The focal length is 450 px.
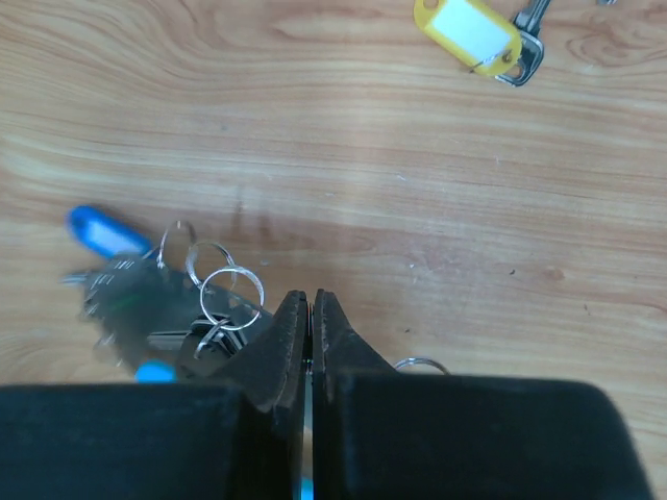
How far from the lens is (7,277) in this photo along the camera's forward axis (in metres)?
0.219

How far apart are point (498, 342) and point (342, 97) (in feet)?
0.440

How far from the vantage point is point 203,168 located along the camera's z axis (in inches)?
8.06

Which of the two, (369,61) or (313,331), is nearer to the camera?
(313,331)

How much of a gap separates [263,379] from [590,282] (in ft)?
0.601

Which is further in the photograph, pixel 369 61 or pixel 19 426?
pixel 369 61

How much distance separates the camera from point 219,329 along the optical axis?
20.0 centimetres

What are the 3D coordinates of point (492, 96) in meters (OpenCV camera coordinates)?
(0.068, -0.066, 0.194)

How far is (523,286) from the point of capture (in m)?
0.209

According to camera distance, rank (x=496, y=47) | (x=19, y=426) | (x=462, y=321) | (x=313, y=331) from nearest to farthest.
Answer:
(x=19, y=426) → (x=313, y=331) → (x=496, y=47) → (x=462, y=321)

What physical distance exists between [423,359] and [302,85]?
139 millimetres

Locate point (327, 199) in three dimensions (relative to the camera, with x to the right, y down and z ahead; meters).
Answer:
(-0.003, -0.023, 0.205)

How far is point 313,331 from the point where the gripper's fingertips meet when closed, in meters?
0.043

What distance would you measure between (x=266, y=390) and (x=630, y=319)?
20.1cm

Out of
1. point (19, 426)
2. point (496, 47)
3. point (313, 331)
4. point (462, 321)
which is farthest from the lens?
point (462, 321)

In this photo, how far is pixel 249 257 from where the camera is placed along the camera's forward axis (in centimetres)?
21.2

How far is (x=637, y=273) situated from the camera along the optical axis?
206 mm

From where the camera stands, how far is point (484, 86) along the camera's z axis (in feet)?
0.636

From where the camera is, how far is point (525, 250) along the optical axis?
0.206 metres

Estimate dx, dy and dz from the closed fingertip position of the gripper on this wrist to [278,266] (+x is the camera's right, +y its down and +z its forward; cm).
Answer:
(-1.2, -0.9, 6.3)

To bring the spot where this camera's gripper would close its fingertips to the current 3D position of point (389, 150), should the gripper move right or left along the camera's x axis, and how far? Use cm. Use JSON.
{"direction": "right", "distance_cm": 3.9}

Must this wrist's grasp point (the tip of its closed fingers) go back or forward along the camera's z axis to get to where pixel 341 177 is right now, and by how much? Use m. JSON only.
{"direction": "forward", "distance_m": 0.054}

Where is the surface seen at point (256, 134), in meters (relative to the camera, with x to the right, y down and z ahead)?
(-0.035, -0.052, 0.201)

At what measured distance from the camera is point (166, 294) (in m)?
0.207

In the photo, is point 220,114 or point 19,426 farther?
point 220,114

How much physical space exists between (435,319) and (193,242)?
0.396 ft

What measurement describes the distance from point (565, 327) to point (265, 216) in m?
0.148
